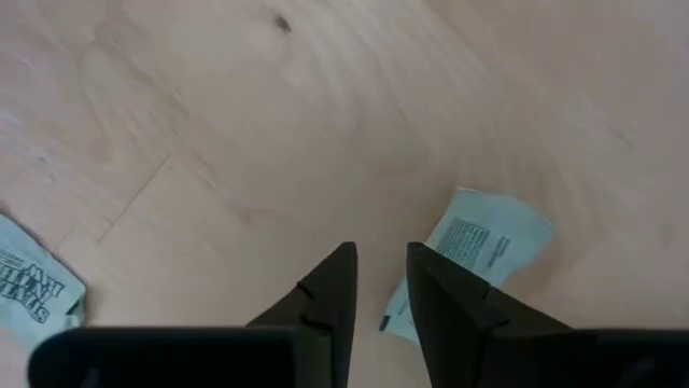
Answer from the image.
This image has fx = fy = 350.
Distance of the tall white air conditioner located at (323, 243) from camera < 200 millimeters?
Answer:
I can't see the tall white air conditioner here.
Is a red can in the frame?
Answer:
no
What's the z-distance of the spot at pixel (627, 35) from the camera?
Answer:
103 millimeters
